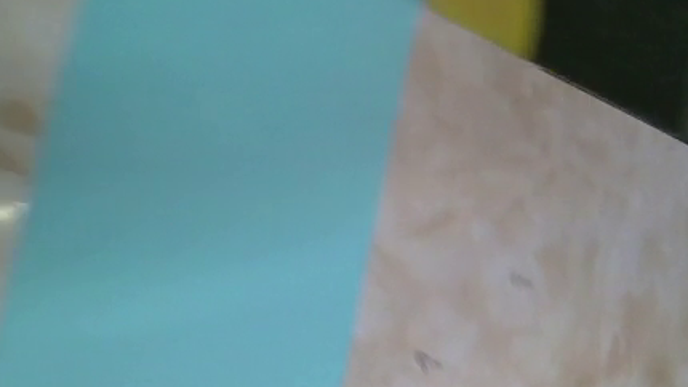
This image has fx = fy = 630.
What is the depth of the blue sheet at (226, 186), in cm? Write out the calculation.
Real span ~ 9.5 cm
Edges: (46, 141), (372, 223)
Span in the image = sqrt((372 - 46)**2 + (223 - 141)**2) = 336 px
Distance = focal length * real span / span in the image = 630 * 9.5 / 336 = 17.8 cm
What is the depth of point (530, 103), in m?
0.238
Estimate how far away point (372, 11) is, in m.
0.194
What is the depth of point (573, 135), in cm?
25.5
